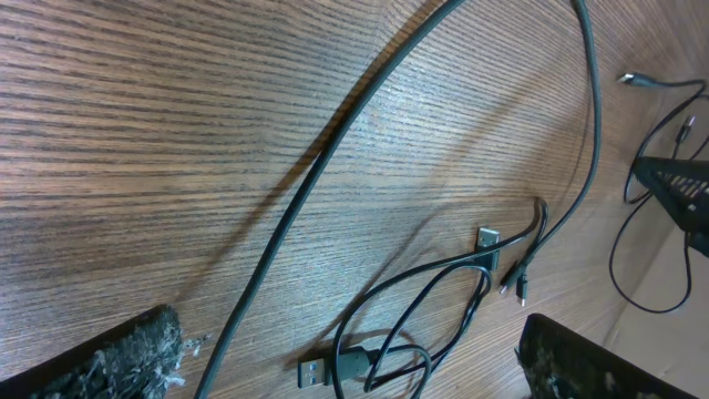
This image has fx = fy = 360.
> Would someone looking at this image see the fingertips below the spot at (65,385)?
no
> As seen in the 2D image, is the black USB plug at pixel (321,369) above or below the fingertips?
below
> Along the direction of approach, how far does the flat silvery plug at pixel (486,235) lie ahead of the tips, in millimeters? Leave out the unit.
130
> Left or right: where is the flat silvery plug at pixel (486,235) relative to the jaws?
right
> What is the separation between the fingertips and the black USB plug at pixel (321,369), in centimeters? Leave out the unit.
10.4
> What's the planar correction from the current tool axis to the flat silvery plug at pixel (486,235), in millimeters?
87 to the right; 52 down
